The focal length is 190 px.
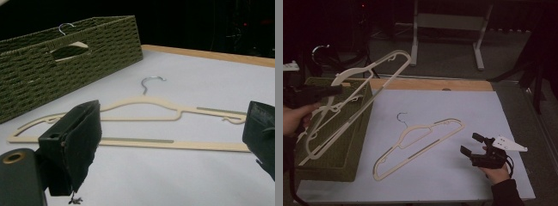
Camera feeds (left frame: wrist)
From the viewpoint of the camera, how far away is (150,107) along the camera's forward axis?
32.4cm

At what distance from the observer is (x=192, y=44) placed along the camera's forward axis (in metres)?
1.62

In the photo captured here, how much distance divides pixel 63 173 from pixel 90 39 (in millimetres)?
419

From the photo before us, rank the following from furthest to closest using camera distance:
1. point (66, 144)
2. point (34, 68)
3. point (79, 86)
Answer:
point (79, 86) → point (34, 68) → point (66, 144)

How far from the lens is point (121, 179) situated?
21.3 cm

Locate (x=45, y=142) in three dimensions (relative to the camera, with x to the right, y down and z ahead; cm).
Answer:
(-3.1, 1.3, 6.6)

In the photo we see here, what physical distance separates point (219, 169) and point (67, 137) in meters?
0.18

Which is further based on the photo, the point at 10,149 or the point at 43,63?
the point at 43,63

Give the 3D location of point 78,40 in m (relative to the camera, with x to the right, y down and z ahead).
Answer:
(-0.128, -0.137, 0.423)

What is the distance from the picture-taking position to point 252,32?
5.731ft

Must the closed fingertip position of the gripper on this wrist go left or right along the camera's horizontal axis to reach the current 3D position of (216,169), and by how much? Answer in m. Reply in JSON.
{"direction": "right", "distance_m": 0.066}

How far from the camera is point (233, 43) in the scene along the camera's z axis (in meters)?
1.76

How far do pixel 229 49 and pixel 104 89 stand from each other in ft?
5.53

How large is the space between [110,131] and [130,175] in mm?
93

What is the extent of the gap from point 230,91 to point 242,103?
41 millimetres

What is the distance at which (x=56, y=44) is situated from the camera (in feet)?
1.32

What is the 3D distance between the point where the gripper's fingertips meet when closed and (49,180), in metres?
0.07

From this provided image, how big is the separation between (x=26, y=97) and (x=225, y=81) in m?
0.40

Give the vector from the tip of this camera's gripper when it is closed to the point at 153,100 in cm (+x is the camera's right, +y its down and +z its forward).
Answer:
(1.1, -1.0, 22.6)

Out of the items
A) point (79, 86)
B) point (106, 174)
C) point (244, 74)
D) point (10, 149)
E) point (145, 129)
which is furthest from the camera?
point (79, 86)

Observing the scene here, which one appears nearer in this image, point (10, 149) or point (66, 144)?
point (66, 144)

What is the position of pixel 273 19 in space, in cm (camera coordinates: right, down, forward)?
(109.5, -67.5, 140.1)

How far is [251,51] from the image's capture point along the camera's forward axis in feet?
5.89

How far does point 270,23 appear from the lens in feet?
4.60

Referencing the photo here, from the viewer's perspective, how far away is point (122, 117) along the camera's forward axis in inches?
12.45

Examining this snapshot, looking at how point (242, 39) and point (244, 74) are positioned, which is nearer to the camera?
point (244, 74)

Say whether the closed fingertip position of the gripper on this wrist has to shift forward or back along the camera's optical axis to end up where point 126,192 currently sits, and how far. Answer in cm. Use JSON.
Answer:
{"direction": "forward", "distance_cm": 8.6}
